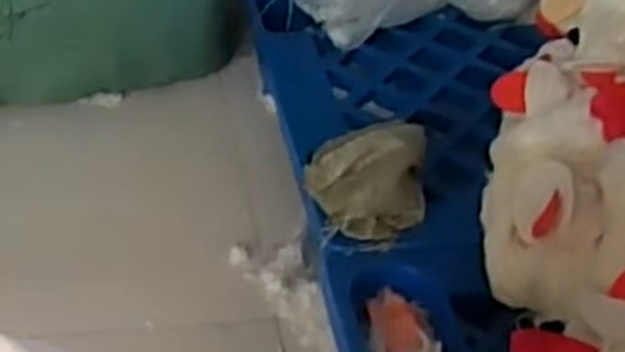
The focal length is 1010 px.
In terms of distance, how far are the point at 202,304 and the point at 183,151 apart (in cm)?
33.7

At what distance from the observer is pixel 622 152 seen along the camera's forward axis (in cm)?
113.6

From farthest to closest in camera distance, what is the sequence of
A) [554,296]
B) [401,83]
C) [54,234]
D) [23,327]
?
[401,83], [54,234], [23,327], [554,296]

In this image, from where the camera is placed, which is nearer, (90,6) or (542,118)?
(542,118)

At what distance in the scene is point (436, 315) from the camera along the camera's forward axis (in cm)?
121.7

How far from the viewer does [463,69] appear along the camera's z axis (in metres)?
1.643

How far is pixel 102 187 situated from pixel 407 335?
0.558m

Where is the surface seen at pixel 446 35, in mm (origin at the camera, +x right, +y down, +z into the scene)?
(227, -239, 1733)

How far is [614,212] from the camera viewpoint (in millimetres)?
1126

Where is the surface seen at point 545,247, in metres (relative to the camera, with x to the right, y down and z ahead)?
(0.265, 0.082, 1.174)

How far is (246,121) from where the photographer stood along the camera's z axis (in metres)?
1.671

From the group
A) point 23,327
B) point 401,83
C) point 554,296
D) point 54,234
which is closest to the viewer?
point 554,296

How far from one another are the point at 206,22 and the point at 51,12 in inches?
11.05

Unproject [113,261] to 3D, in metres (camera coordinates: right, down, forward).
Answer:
(-0.279, 0.120, 1.399)

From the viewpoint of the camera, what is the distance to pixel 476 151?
1443 millimetres

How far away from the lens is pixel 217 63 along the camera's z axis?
68.70 inches

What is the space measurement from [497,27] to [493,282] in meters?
0.667

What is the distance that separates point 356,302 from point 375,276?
6.2 cm

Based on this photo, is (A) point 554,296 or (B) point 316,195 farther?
(B) point 316,195

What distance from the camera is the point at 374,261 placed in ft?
4.191

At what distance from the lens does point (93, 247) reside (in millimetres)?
1416

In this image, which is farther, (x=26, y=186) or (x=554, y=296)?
(x=26, y=186)

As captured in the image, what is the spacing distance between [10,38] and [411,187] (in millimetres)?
639
